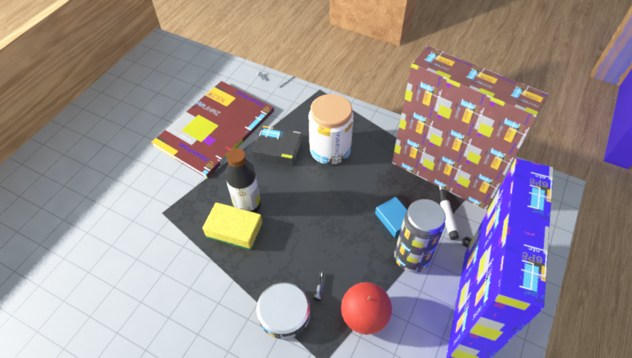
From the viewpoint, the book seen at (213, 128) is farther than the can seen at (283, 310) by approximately 256 millimetres.
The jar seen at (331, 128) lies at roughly 874 millimetres from the camera.
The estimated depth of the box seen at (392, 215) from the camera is 863 millimetres.
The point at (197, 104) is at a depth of 1047 millimetres.
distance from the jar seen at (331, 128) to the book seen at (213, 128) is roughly 279 millimetres
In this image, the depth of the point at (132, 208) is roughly 905 millimetres.
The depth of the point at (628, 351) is 1352 millimetres.
